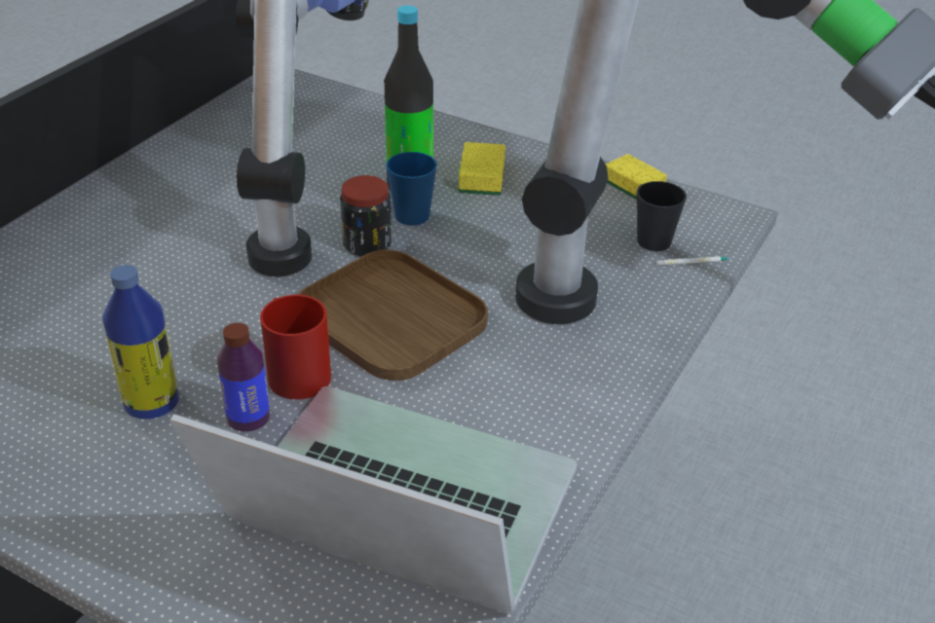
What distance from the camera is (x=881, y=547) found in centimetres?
235.4

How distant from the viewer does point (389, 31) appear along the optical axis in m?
4.37

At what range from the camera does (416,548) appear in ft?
3.55

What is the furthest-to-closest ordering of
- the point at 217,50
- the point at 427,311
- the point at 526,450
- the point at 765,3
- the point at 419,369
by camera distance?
the point at 217,50
the point at 427,311
the point at 419,369
the point at 526,450
the point at 765,3

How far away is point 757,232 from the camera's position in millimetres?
1704

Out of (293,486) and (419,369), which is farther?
(419,369)

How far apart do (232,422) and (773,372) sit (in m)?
1.81

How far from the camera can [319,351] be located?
4.451 feet

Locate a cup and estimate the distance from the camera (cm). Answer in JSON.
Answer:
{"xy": [658, 213], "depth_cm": 160.4}

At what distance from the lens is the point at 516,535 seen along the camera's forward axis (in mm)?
1204

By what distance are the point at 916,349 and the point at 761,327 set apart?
40.1 cm

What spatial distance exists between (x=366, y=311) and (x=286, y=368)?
20.4 cm

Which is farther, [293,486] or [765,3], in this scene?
[765,3]

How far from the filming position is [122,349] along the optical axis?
1283mm

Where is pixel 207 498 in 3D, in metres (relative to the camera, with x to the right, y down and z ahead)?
(-0.298, 0.215, 1.252)

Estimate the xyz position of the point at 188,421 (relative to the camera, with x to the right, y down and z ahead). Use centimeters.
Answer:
(-26.9, 10.6, 105.2)

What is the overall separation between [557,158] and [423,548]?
1.802 feet

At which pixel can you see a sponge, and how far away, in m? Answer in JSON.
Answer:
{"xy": [631, 174], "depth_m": 1.769}

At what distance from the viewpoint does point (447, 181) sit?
180.2cm
